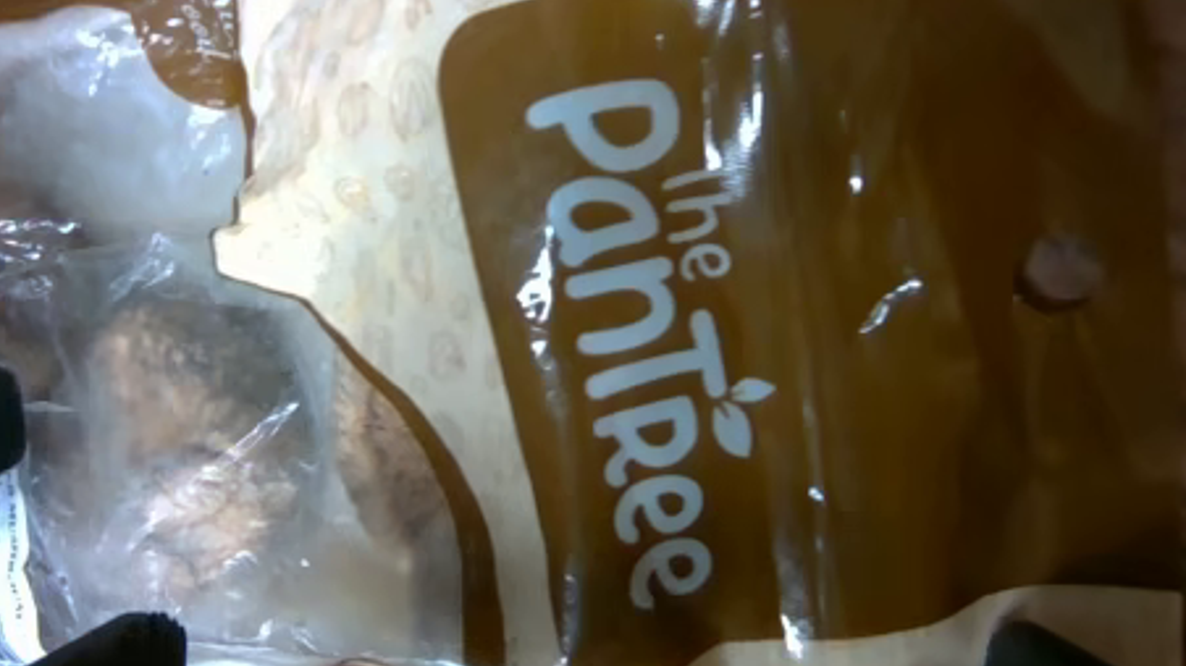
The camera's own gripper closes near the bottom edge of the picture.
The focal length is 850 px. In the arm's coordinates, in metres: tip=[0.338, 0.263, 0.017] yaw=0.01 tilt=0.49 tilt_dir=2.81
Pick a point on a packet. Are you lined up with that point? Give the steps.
Packet: pixel (701, 211)
Where the gripper would land: (630, 607)
Gap right in the picture ≈ 0.005 m
Gap up in the picture ≈ 0.049 m
Picture right, in the arm's axes = (cos(yaw), sin(yaw)) = (cos(0.01), sin(0.01)) = (1.000, 0.010)
Picture up, in the arm's axes = (-sin(yaw), cos(yaw)) = (-0.010, 1.000)
Move = gap right × picture right + gap up × picture up = 0.005 × (1.000, 0.010) + 0.049 × (-0.010, 1.000) = (0.005, 0.049) m
Goal = tip + move = (0.338, 0.263) + (0.005, 0.049) = (0.343, 0.312) m
Distance to move = √(0.005² + 0.049²) = 0.049 m
Lined up (within 0.02 m)? 0.049 ≥ 0.02, so no
